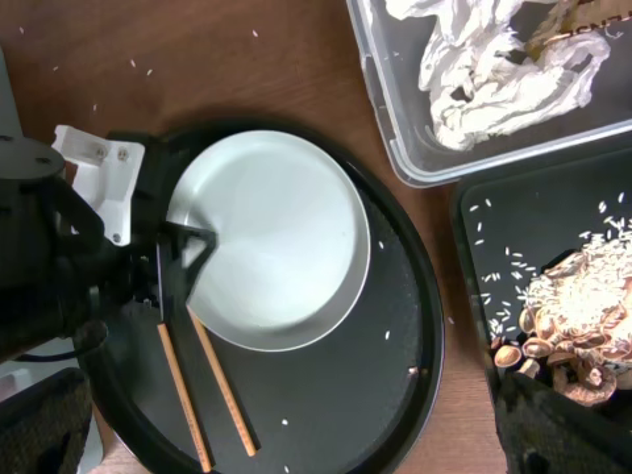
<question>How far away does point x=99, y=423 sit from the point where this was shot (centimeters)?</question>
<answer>roughly 45.3 cm</answer>
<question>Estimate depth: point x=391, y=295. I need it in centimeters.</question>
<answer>roughly 35.1 cm</answer>
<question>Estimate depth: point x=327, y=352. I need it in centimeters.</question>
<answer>roughly 37.1 cm</answer>
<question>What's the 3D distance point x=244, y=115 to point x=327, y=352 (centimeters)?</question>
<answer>roughly 22.0 cm</answer>
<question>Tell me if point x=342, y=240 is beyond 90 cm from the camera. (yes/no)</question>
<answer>no</answer>
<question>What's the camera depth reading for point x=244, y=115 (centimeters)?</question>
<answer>roughly 37.6 cm</answer>
